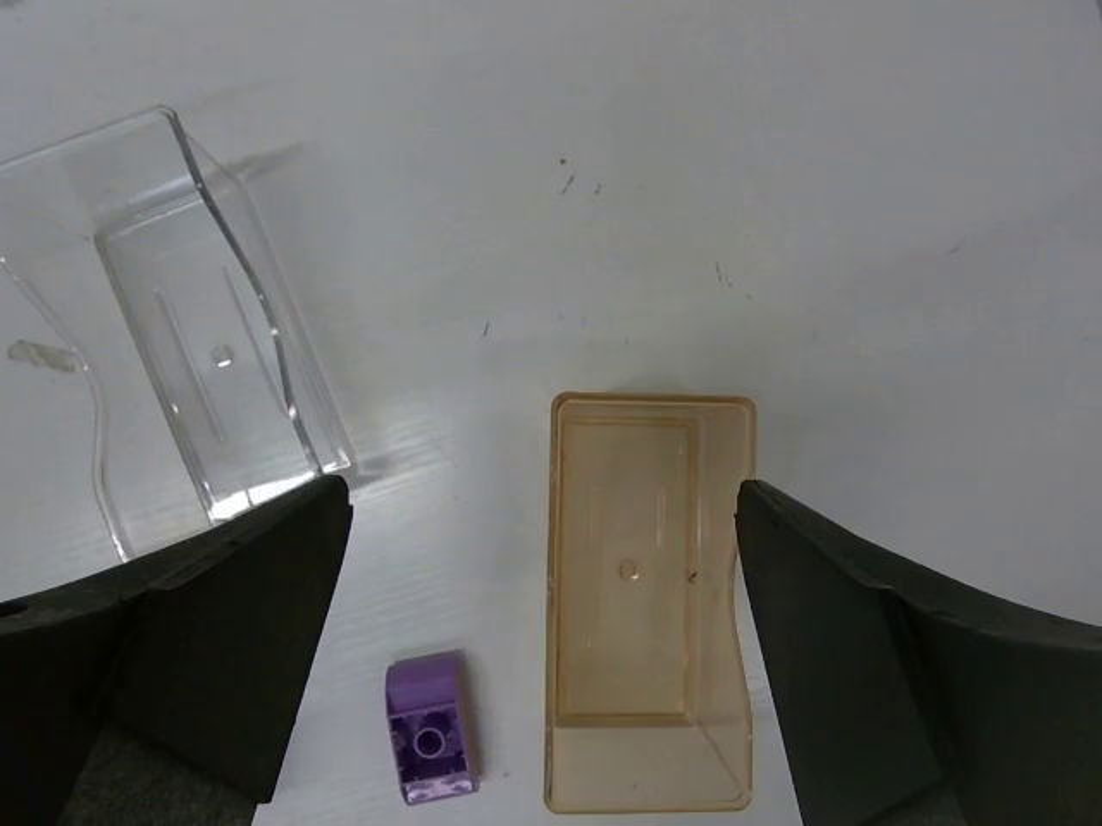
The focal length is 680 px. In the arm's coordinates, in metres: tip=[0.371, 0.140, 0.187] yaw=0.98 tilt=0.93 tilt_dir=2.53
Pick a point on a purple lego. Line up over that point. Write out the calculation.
Purple lego: pixel (431, 727)
Going straight down, the gripper lands at: (547, 468)
Offset right in the image ≈ -0.051 m
Offset up in the image ≈ -0.111 m
Image right, in the arm's axes = (cos(yaw), sin(yaw)) = (cos(0.98), sin(0.98)) = (0.557, 0.830)
Image up, in the arm's axes = (-sin(yaw), cos(yaw)) = (-0.830, 0.557)
Move = offset right × image right + offset up × image up = -0.051 × (0.557, 0.830) + (-0.111) × (-0.830, 0.557) = (0.064, -0.104) m
Goal = tip + move = (0.371, 0.140) + (0.064, -0.104) = (0.435, 0.036) m
Length of the move = √(0.064² + (-0.104)²) = 0.122 m
Lined up to begin with (within 0.02 m)? 0.122 ≥ 0.02, so no
